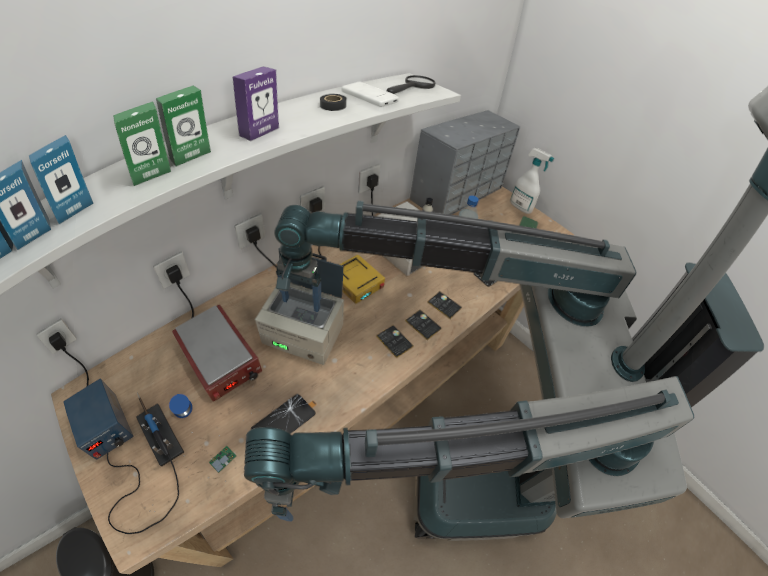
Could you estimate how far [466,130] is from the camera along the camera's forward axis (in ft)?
4.200

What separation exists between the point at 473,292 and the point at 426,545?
1035 millimetres

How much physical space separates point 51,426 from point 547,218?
6.309ft

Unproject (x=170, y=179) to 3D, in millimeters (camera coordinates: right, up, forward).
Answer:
(-376, 191, 609)

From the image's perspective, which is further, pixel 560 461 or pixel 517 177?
pixel 517 177

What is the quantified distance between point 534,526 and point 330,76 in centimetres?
161.7

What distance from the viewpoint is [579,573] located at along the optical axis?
4.099ft

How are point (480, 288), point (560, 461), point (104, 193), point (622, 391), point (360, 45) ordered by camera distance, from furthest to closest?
1. point (480, 288)
2. point (360, 45)
3. point (104, 193)
4. point (622, 391)
5. point (560, 461)

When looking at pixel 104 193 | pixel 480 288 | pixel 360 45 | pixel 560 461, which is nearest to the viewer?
pixel 560 461

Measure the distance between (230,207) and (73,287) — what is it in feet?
1.465

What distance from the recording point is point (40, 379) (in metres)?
0.757

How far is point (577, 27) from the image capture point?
1.066 meters

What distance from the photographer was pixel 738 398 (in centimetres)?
114.3

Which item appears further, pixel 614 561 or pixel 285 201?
pixel 614 561

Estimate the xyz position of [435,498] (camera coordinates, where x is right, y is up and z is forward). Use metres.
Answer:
(0.182, -0.745, 1.258)

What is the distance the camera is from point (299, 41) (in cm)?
76.7

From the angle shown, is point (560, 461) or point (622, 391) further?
point (622, 391)

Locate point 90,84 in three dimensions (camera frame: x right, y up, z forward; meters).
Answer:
(-0.533, 0.370, 0.513)

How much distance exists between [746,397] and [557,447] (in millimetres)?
1453

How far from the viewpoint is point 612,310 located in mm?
836

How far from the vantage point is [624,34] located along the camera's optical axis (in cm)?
95.6

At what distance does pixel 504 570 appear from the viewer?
127.8cm

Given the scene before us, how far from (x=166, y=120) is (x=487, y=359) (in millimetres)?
1798
